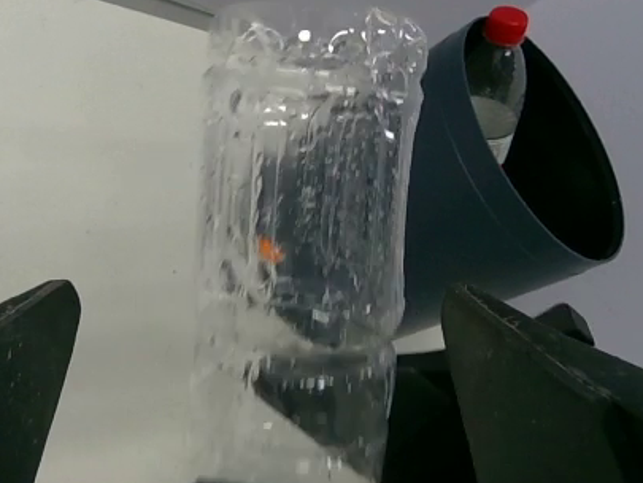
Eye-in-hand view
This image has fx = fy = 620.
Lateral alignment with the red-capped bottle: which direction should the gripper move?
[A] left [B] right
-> B
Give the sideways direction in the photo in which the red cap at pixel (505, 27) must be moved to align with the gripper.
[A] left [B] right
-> A
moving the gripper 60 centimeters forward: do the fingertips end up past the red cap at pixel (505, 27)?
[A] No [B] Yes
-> B
